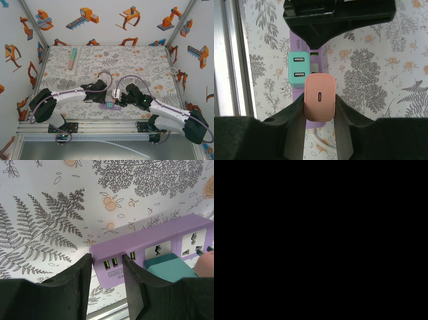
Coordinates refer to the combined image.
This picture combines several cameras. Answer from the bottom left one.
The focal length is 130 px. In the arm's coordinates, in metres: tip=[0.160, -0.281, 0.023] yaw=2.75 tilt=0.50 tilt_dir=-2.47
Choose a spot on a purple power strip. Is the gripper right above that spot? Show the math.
Purple power strip: at (133, 243)
Where the gripper would land: (106, 256)
Gap right in the picture ≈ 0.031 m
Gap up in the picture ≈ 0.013 m
Picture right, in the arm's axes = (cos(yaw), sin(yaw)) = (cos(2.75), sin(2.75)) = (-0.924, 0.382)
Picture up, in the arm's axes = (-sin(yaw), cos(yaw)) = (-0.382, -0.924)
Move = gap right × picture right + gap up × picture up = 0.031 × (-0.924, 0.382) + 0.013 × (-0.382, -0.924) = (-0.034, 0.000) m
New position = tip + move = (0.160, -0.281) + (-0.034, 0.000) = (0.126, -0.281) m
Distance to move = √((-0.034)² + 0.000²) = 0.034 m
Lined up (within 0.02 m)? 0.034 ≥ 0.02, so no
